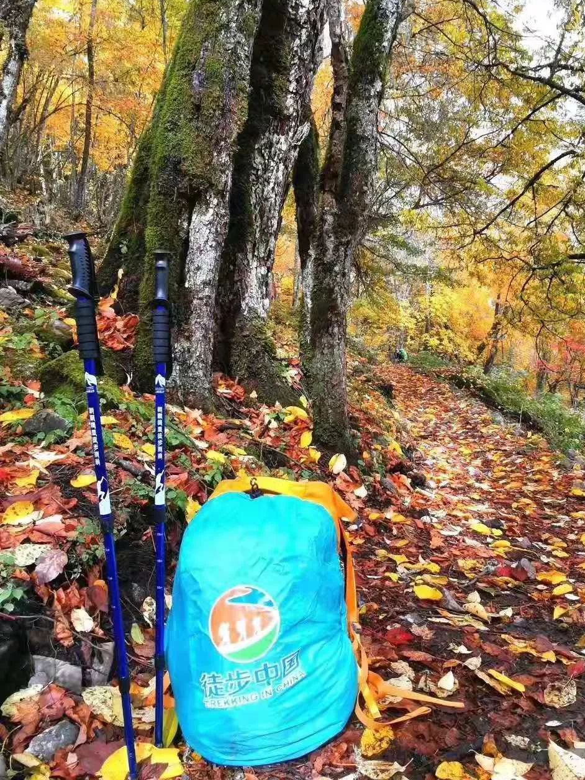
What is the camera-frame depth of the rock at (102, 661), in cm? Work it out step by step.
Opposite edges: (106, 642), (95, 686)
Real span parallel to the image plane ≈ 16.3 cm
Apparent span = √((106 − 95)² + (686 − 642)²) = 45 px
Focal length ≈ 530 px
Distance from the camera = focal length × real span / apparent span = 530 × 16.3 / 45 = 192.0 cm
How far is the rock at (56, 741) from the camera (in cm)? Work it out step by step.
Opposite edges: (31, 755), (79, 726)
Real span parallel to the image plane ≈ 17.3 cm
Apparent span = √((79 − 31)² + (755 − 726)²) = 56 px
Distance from the camera = focal length × real span / apparent span = 530 × 17.3 / 56 = 163.7 cm
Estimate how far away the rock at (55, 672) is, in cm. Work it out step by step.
Opposite edges: (32, 670), (82, 678)
Real span parallel to the image plane ≈ 17.3 cm
Apparent span = √((82 − 32)² + (678 − 670)²) = 51 px
Distance from the camera = focal length × real span / apparent span = 530 × 17.3 / 51 = 179.8 cm
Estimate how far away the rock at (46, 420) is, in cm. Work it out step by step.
Opposite edges: (22, 427), (70, 425)
Real span parallel to the image plane ≈ 24.9 cm
Apparent span = √((70 − 22)² + (427 − 425)²) = 48 px
Distance from the camera = focal length × real span / apparent span = 530 × 24.9 / 48 = 274.9 cm
